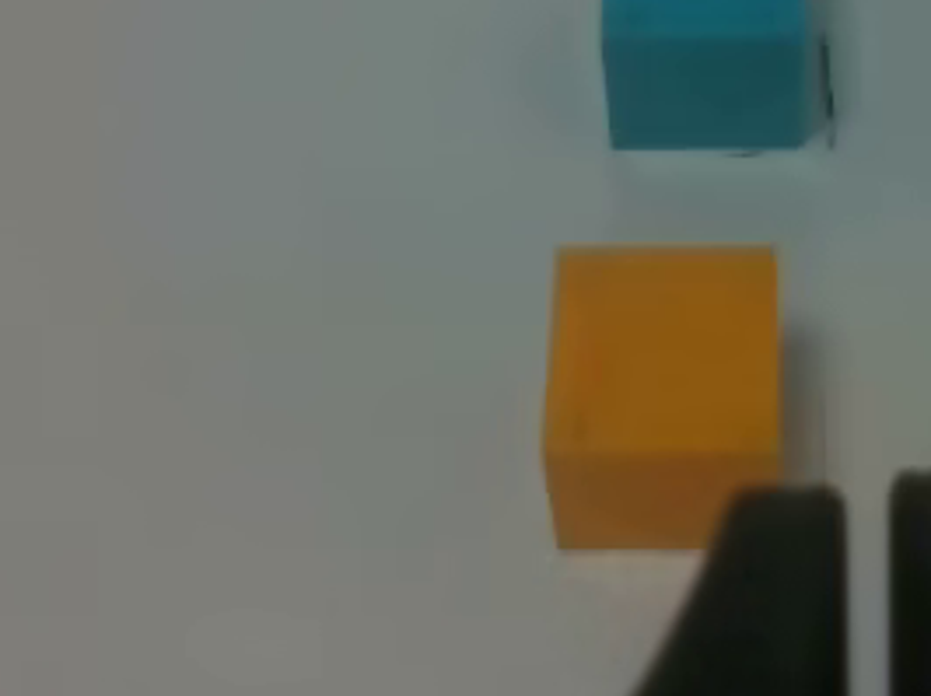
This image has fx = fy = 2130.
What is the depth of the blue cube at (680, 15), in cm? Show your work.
Actual size ~ 4.0 cm
Edges: (603, 15), (806, 15)
Size in the image = 806 - 603 = 203 px
Depth = focal length * actual size / size in the image = 2130 * 4.0 / 203 = 42.0 cm
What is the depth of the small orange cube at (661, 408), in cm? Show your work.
Actual size ~ 5.3 cm
Edges: (661, 250), (661, 547)
Size in the image = 547 - 250 = 297 px
Depth = focal length * actual size / size in the image = 2130 * 5.3 / 297 = 38.0 cm
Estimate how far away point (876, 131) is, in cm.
44.8
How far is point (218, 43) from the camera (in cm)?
45.8
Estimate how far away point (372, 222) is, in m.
0.431
